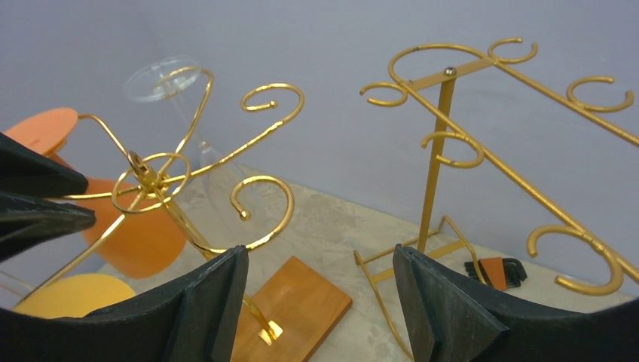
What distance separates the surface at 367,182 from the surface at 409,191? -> 2.9 inches.
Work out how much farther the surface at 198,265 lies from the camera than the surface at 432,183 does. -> 8.8 inches.
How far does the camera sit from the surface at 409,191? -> 20.5 inches.
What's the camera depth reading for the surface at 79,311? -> 6.1 inches.
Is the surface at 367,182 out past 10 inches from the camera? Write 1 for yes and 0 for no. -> 1
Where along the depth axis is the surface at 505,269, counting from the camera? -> 18.6 inches.
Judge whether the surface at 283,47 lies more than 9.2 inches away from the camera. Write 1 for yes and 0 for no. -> 1
